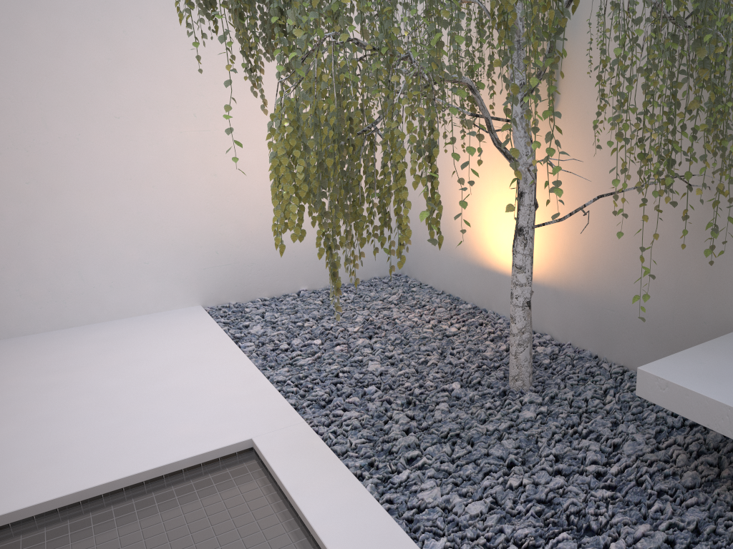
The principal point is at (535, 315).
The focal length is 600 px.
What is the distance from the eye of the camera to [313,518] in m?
1.90

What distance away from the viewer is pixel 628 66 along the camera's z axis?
1.74 meters

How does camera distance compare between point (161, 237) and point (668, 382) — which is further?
point (161, 237)

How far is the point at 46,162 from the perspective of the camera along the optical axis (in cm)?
339

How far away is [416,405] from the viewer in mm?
2700

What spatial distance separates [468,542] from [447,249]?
8.98 feet

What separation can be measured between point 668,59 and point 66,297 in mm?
3738

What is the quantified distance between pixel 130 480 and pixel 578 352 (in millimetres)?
2062

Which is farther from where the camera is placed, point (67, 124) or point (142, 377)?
point (67, 124)

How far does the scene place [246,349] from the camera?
335 cm

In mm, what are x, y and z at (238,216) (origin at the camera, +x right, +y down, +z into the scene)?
(-2028, -667, 4080)

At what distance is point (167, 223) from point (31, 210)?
0.66 meters

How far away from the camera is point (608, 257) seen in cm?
302

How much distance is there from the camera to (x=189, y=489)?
84.1 inches

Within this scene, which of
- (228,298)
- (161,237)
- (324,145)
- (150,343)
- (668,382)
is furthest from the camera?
(228,298)

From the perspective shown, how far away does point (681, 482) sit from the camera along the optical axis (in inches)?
83.8

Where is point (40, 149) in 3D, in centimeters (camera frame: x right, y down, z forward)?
(-278, -92, 336)

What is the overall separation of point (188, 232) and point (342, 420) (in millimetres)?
2223

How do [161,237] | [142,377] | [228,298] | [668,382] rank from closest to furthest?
[668,382] < [142,377] < [161,237] < [228,298]

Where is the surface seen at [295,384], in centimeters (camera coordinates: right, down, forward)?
(-115, 33, 291)

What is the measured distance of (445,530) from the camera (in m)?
1.89

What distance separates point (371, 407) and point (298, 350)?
3.06 ft

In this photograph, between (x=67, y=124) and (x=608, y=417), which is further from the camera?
(x=67, y=124)
